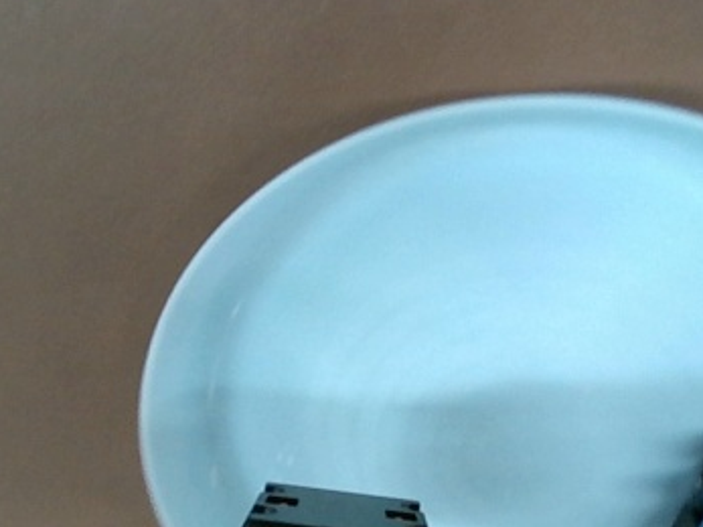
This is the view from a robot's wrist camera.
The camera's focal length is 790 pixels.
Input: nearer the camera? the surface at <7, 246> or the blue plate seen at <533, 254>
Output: The blue plate seen at <533, 254>.
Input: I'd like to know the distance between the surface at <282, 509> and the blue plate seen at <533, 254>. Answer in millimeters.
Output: 73 mm.
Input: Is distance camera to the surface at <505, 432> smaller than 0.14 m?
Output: No.
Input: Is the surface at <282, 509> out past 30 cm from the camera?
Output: No.
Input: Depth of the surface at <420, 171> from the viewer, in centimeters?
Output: 16.0 cm.
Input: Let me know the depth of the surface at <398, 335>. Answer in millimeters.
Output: 177 mm.
